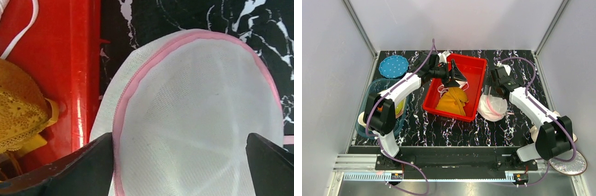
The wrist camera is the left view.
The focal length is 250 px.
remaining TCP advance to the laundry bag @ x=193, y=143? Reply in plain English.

The gripper's remaining advance to be level with the laundry bag @ x=193, y=143 is 0.6 cm.

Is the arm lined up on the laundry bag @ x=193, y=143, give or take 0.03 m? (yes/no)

Yes

